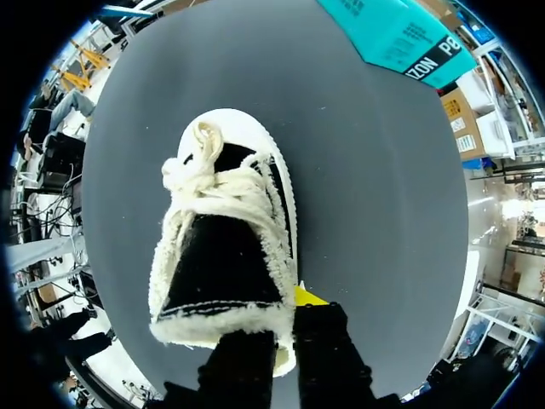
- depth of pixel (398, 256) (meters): 0.197
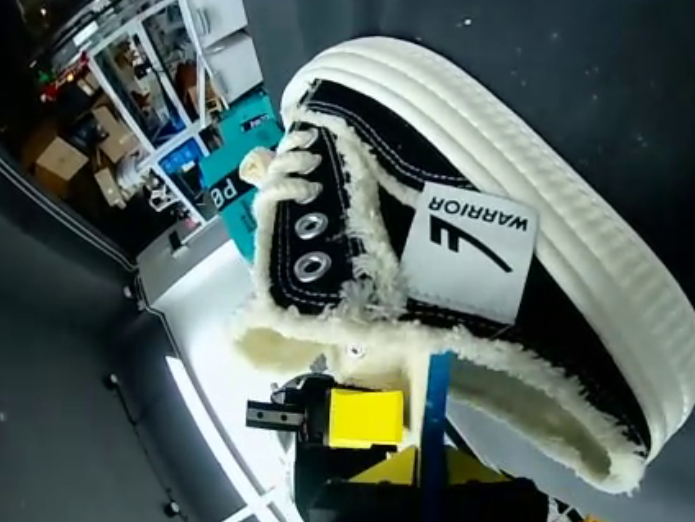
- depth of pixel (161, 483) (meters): 2.235
